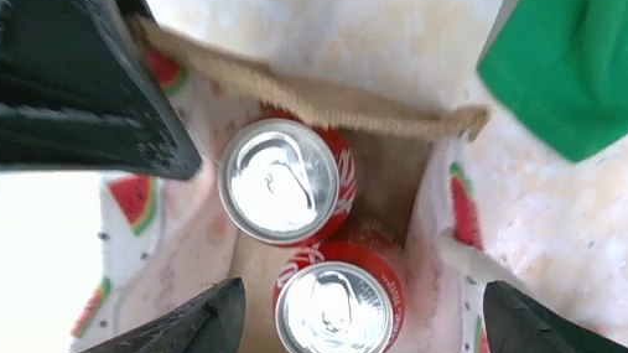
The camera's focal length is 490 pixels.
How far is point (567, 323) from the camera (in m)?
0.108
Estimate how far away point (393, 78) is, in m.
0.316
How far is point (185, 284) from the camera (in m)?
0.289
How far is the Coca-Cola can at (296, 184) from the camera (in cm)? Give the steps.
Real span ≈ 6.1 cm
Endpoints: (222, 159), (352, 204)
Apparent span = √((352 - 222)² + (204 - 159)²) = 138 px
Depth = focal length · real span / apparent span = 490 · 6.1 / 138 = 21.7 cm
